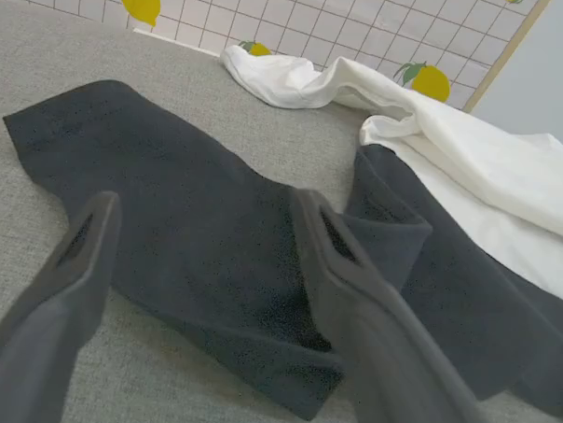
Q: In this image, which is closer: the surface at column 453, row 269 or the surface at column 259, row 46? Reply in plain English.
A: The surface at column 453, row 269, by the look of it.
Q: how far away is the surface at column 391, row 420 from the camera in this shot
Tell me briefly.
A: Maybe 7.4 cm.
Q: Has the surface at column 181, row 158 got more than 56 cm of space between it and the camera? Write 1 for yes and 0 for no.
A: 0
Q: whats closer to the camera the surface at column 196, row 101 or the surface at column 34, row 119
Tell me briefly.
A: The surface at column 34, row 119.
Q: Tell me if the surface at column 245, row 134 is beyond 40 cm from the camera. Write 1 for yes and 0 for no.
A: 0
